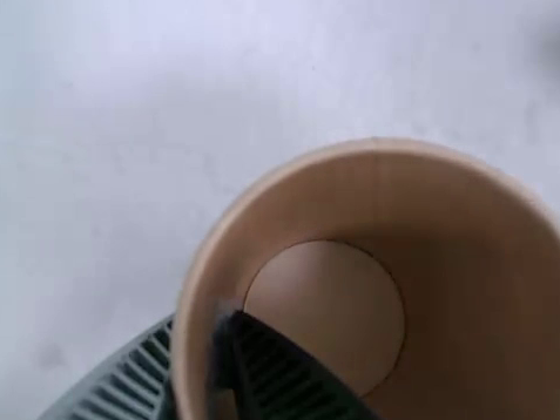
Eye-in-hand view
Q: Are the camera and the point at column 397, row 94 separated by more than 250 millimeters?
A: no
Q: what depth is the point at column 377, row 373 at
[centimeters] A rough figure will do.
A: about 15 centimeters
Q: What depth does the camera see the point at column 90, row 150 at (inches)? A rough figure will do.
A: about 7 inches
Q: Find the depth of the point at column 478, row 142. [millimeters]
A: about 169 millimeters
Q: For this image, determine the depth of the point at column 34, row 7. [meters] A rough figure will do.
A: about 0.18 meters
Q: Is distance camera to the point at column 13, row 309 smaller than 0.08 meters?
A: no
